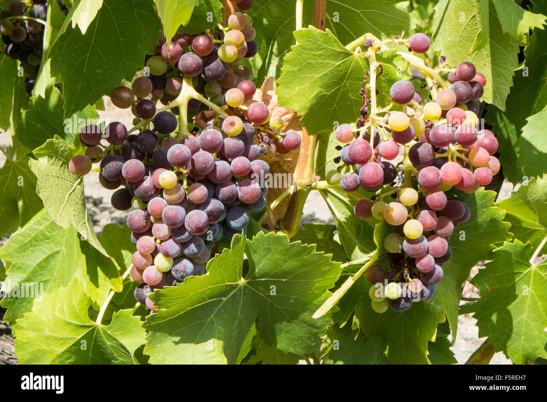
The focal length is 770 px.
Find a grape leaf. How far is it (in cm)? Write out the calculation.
Location: (242, 301)
Opposite edges: (147, 339), (339, 267)
Apparent span = √((339 - 147)² + (339 - 267)²) = 205 px
Physical span ≈ 13.4 cm
Distance from the camera = focal length · physical span / apparent span = 770 · 13.4 / 205 = 50.3 cm
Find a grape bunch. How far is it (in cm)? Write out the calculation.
Location: (416, 175)
Opposite edges: (392, 307), (427, 38)
Apparent span = √((427 - 392)² + (307 - 38)²) = 271 px
Physical span ≈ 16.9 cm
Distance from the camera = focal length · physical span / apparent span = 770 · 16.9 / 271 = 48.0 cm
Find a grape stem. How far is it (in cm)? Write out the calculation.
Location: (109, 300)
Opposite edges: (95, 324), (129, 267)
Apparent span = √((129 - 95)² + (324 - 267)²) = 66 px
Physical span ≈ 4.7 cm
Distance from the camera = focal length · physical span / apparent span = 770 · 4.7 / 66 = 54.8 cm
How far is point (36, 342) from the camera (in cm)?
53.5
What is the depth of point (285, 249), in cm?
49.3
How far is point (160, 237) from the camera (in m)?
0.488
